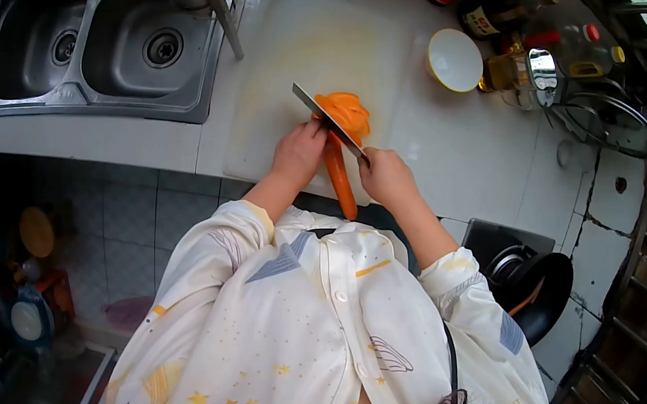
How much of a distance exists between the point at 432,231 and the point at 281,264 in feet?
0.742

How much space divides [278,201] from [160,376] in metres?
0.307

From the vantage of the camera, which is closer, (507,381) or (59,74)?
(507,381)

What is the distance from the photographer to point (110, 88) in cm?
57.0

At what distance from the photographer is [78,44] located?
0.431 meters

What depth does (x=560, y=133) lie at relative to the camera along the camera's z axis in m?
0.665

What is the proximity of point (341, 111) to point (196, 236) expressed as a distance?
336 mm

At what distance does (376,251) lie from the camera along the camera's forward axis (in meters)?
0.374

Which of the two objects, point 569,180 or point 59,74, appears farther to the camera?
point 569,180

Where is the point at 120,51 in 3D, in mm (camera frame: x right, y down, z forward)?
(-481, -381, 555)

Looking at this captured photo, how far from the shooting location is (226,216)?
1.130 ft

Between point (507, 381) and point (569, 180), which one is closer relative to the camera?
point (507, 381)

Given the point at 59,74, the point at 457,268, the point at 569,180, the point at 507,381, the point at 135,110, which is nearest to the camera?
the point at 507,381

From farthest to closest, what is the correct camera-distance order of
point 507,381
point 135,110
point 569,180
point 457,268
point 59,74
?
point 569,180 > point 59,74 > point 135,110 > point 457,268 > point 507,381

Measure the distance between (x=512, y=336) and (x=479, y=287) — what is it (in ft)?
0.295

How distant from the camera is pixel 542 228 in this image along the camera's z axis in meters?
0.739

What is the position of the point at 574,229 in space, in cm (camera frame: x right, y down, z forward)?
(80.8, 6.6, 73.1)

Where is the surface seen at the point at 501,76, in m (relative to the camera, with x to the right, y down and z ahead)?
(0.384, -0.277, 0.539)

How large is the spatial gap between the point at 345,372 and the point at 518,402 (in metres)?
0.164

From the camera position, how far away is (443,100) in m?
0.605

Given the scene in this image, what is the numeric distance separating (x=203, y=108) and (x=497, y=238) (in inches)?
30.47

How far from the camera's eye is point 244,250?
1.117 feet

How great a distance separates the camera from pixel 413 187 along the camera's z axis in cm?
43.0
